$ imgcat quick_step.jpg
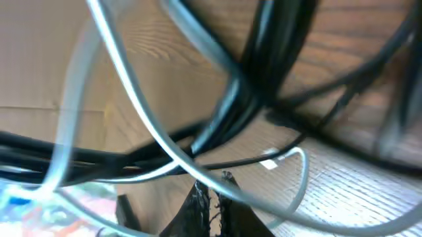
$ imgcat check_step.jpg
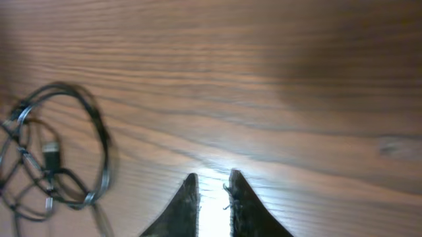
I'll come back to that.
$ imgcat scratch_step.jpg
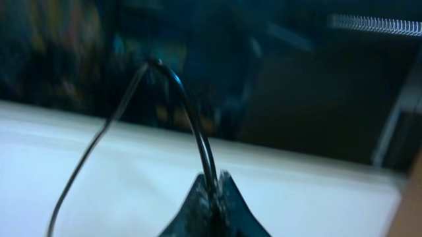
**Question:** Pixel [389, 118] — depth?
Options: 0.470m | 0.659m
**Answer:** 0.470m

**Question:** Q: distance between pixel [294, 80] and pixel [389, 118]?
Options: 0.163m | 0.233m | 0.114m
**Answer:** 0.233m

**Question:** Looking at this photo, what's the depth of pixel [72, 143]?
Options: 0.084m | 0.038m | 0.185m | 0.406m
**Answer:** 0.406m

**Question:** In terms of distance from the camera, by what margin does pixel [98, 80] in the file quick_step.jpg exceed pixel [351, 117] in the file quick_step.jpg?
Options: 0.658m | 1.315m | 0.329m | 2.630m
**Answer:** 0.658m

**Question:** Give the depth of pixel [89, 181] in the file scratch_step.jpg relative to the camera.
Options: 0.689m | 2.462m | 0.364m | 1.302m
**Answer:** 0.364m

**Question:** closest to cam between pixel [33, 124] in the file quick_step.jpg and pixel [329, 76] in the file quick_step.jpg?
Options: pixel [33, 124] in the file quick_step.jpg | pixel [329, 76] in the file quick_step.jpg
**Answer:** pixel [329, 76] in the file quick_step.jpg

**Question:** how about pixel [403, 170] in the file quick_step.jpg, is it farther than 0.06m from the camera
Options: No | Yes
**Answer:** Yes

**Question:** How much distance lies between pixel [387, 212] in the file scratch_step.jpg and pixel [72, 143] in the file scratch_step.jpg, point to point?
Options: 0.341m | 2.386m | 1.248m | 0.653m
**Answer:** 0.653m

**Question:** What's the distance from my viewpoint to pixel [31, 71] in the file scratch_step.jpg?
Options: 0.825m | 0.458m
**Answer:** 0.458m

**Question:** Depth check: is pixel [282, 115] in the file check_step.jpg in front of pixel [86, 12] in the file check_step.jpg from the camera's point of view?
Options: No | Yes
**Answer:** Yes

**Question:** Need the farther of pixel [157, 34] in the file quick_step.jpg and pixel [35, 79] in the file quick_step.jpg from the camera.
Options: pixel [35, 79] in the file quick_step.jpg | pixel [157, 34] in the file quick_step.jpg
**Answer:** pixel [35, 79] in the file quick_step.jpg

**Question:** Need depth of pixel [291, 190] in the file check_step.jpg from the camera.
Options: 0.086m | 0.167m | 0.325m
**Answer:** 0.167m

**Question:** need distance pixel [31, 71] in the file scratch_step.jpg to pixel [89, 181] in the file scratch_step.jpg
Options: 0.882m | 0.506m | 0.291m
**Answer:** 0.291m

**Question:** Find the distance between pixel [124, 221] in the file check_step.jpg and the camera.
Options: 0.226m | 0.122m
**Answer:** 0.226m

